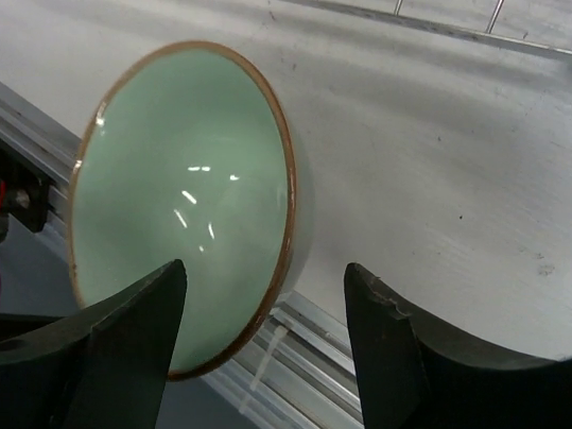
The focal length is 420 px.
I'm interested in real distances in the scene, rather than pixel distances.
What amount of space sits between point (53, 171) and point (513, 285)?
0.404 meters

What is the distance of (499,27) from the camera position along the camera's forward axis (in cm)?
19.7

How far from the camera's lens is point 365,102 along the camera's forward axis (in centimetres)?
23.6

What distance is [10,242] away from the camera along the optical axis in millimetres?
481

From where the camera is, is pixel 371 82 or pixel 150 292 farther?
pixel 371 82

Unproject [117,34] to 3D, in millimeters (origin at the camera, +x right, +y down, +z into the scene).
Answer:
(-129, -138, 318)

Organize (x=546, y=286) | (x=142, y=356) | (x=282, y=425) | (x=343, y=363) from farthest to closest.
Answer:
1. (x=282, y=425)
2. (x=343, y=363)
3. (x=546, y=286)
4. (x=142, y=356)

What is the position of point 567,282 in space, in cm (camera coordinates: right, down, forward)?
(14.0, 3.4, 20.5)

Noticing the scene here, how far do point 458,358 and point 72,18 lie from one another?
386 millimetres

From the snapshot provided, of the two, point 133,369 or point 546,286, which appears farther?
point 546,286

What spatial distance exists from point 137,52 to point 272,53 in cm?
11.9

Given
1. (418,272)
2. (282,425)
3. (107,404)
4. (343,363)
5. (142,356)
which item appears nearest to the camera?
(107,404)

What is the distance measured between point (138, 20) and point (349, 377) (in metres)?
0.299

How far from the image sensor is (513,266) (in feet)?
0.708

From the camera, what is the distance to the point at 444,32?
0.208 metres

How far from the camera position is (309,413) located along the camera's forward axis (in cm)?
31.4

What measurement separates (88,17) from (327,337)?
308mm

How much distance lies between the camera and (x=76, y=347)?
0.073 metres

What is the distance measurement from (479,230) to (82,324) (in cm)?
19.9

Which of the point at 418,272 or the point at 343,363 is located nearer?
the point at 418,272

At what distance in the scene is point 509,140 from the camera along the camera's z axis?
0.670 feet

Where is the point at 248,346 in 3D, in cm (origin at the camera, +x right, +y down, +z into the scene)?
(-3.0, 10.6, 33.0)

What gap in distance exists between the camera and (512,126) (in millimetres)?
203
